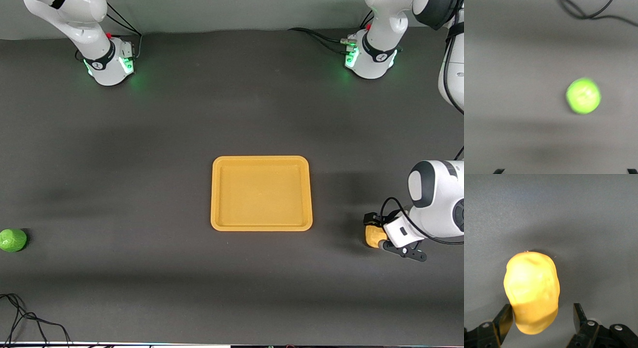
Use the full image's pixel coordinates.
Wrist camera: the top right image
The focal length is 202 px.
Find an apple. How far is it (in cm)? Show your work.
Location: (584, 96)
Endpoints: (575, 81), (591, 111)
Size in pixels = sqrt((591 - 575)^2 + (111 - 81)^2) = 34 px
Physical size: about 6.9 cm
Depth = focal length * physical size / size in pixels = 202 * 6.9 / 34 = 41.0 cm
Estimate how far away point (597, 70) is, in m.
0.45
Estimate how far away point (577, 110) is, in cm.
39.8
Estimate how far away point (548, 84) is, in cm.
45.4
